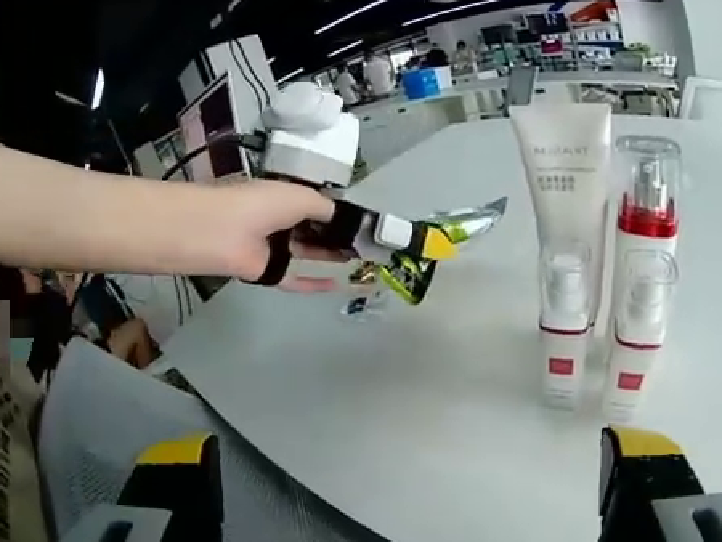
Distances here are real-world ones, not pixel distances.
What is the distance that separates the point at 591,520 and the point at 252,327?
43.1 centimetres

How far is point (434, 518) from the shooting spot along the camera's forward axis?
16.4cm

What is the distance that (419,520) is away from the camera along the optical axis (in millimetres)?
167

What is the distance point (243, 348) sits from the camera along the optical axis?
40.7 cm

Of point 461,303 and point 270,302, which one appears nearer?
point 461,303

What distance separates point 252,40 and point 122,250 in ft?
15.799

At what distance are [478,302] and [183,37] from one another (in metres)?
0.679

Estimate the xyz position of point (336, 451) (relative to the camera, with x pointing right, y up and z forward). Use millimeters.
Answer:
(-23, -139, 236)

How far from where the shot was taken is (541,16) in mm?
3193

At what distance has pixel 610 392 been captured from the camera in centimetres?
15.0

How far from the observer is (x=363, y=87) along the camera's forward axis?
382.2 cm

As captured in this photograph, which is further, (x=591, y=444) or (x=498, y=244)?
(x=498, y=244)

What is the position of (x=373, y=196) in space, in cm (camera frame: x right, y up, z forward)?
(2.3, 15.9, 71.0)

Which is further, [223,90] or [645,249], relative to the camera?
[223,90]

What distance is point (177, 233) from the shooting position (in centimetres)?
19.4

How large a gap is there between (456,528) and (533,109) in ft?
0.823

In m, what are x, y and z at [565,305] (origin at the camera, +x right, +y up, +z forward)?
(0.101, -0.017, 0.145)

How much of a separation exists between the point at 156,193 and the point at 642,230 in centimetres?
28.9

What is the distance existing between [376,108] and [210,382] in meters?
2.891

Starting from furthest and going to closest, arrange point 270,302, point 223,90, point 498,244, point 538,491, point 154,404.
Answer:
point 223,90
point 270,302
point 498,244
point 154,404
point 538,491

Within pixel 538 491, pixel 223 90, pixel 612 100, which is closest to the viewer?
pixel 538 491

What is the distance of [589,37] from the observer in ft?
9.572

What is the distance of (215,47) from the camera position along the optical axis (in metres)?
3.337
